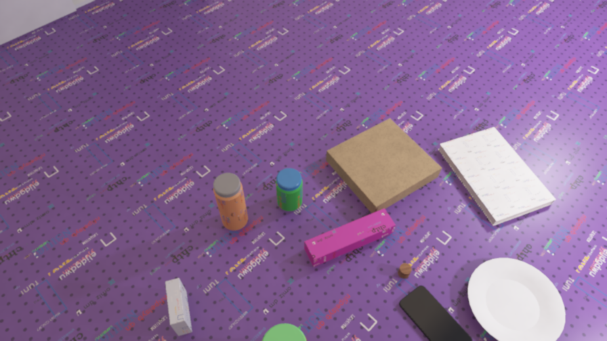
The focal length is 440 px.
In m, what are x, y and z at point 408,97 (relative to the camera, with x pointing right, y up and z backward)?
(0.306, 0.213, -1.286)

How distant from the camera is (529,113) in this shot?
1.25 meters

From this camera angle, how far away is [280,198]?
1.01 meters

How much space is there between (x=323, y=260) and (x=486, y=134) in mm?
566

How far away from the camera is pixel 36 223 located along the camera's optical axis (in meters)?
1.03

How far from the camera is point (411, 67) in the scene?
1361 millimetres

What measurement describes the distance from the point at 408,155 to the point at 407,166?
0.04 metres

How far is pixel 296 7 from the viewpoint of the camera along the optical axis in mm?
1544

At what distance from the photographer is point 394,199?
1.05 m

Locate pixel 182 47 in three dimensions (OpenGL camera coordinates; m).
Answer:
(-0.385, 0.392, -1.411)

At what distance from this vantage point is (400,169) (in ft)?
3.54

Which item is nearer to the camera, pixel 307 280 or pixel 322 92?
pixel 307 280

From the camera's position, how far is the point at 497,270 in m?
0.95

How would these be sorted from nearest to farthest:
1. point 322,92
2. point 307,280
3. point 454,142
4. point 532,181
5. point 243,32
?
1. point 307,280
2. point 532,181
3. point 454,142
4. point 322,92
5. point 243,32

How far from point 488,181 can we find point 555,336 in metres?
0.37

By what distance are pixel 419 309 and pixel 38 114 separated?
1119 millimetres

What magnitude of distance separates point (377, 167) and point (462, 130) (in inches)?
11.85

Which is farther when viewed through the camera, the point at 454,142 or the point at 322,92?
the point at 322,92

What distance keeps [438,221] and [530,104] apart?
1.677 feet

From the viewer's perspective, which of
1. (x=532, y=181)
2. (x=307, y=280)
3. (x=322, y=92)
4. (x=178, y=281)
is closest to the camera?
(x=178, y=281)

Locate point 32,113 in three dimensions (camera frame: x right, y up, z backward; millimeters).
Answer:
(-758, 160, -1237)

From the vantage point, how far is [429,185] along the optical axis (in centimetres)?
110.2

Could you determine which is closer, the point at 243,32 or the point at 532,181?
the point at 532,181
